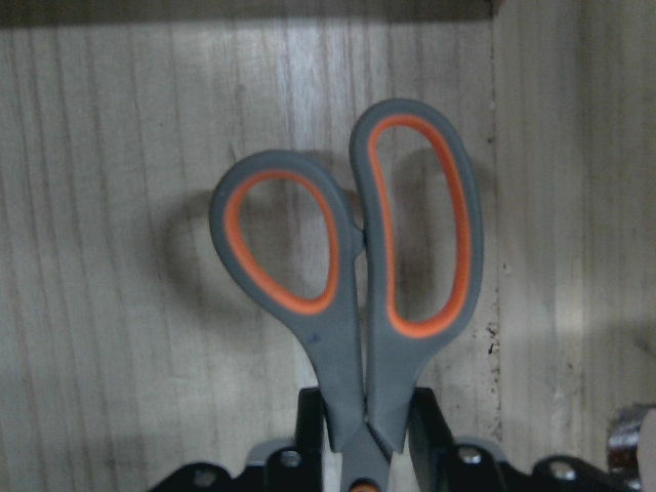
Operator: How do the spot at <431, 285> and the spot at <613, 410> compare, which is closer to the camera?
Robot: The spot at <613, 410> is closer to the camera.
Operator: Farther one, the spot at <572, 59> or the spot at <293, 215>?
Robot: The spot at <293, 215>.
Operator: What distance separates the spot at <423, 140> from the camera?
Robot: 169 mm.
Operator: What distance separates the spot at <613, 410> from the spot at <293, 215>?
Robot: 113 mm
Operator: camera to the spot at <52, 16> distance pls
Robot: Around 154 mm.
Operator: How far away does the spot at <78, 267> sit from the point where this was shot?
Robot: It's 164 mm away.
